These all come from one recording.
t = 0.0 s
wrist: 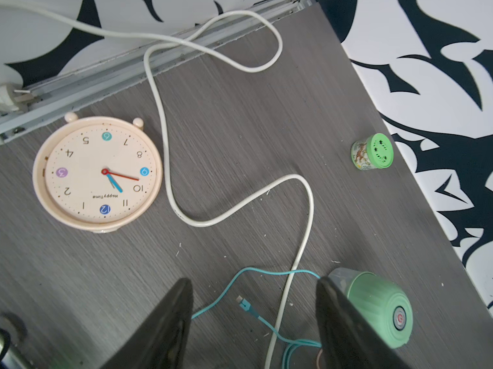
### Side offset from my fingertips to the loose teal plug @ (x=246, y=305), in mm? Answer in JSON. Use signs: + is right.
{"right_mm": -6}

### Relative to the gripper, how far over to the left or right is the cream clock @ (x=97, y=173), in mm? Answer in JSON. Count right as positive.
{"right_mm": -170}

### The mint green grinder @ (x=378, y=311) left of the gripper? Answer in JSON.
{"estimate": false}

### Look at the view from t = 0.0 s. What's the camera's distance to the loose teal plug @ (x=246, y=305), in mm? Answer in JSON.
{"estimate_mm": 312}

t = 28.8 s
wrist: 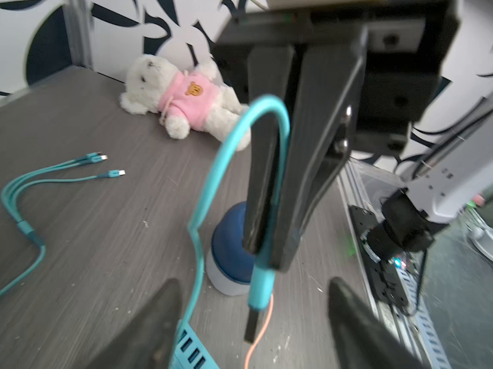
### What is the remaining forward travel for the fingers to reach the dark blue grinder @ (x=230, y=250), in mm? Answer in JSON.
{"estimate_mm": 122}

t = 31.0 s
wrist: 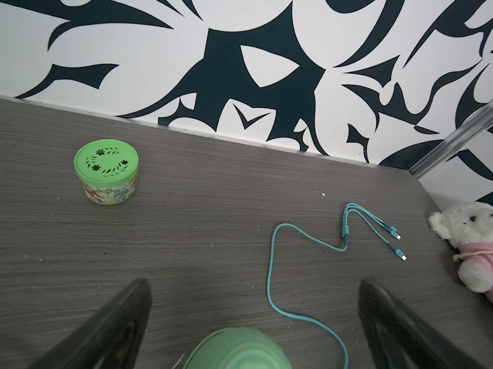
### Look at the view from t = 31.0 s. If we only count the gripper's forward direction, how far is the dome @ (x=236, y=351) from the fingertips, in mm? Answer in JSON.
{"estimate_mm": 17}

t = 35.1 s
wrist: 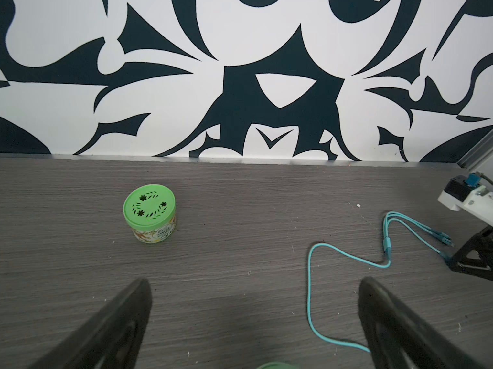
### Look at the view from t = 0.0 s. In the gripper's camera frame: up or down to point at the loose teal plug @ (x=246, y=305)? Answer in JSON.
{"estimate": "down"}

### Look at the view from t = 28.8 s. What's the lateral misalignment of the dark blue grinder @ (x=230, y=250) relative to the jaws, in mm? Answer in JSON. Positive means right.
{"right_mm": -23}

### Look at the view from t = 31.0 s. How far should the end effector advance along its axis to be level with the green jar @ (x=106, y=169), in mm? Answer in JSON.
{"estimate_mm": 174}

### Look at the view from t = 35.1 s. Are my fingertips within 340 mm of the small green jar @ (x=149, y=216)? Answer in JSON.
{"estimate": true}

